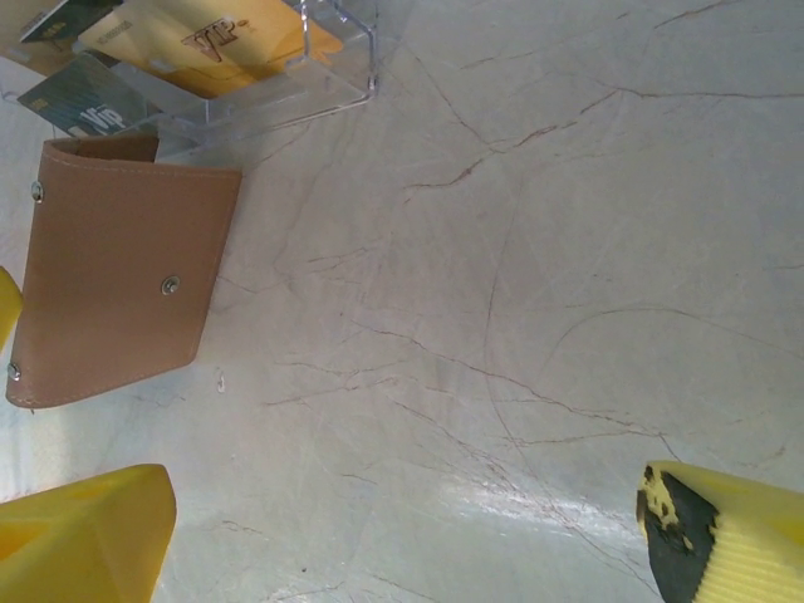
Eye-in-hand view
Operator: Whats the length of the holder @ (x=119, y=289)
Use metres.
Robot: Around 0.115 m long.
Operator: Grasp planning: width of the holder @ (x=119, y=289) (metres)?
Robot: Maybe 0.076 m.
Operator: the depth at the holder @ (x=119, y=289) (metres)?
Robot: 0.195 m.
